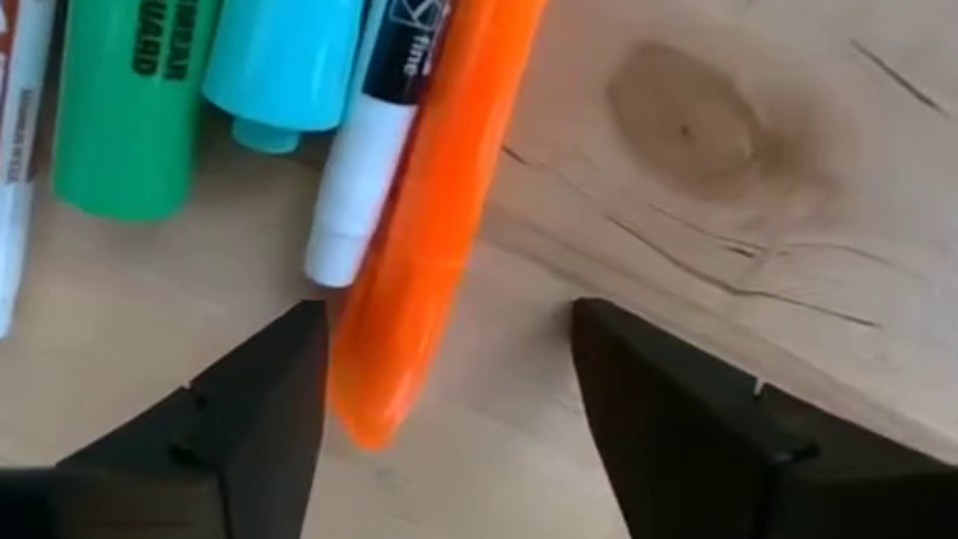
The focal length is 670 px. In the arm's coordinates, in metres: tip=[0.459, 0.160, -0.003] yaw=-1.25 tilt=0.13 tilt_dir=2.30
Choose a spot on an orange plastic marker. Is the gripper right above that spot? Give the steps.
Orange plastic marker: at (399, 299)
Spot straight below the gripper: (459, 318)
Offset right in the image ≈ -0.009 m
Offset up in the image ≈ 0.008 m
Image right, in the arm's axes = (cos(yaw), sin(yaw)) = (cos(-1.25), sin(-1.25)) = (0.315, -0.949)
Image up, in the arm's axes = (-sin(yaw), cos(yaw)) = (0.949, 0.315)
Move = offset right · image right + offset up · image up = -0.009 · (0.315, -0.949) + 0.008 · (0.949, 0.315) = (0.005, 0.011) m
New position = tip + move = (0.459, 0.160) + (0.005, 0.011) = (0.464, 0.171) m
Distance to move = √(0.005² + 0.011²) = 0.012 m
Lined up (within 0.02 m)? 0.012 < 0.02, so yes
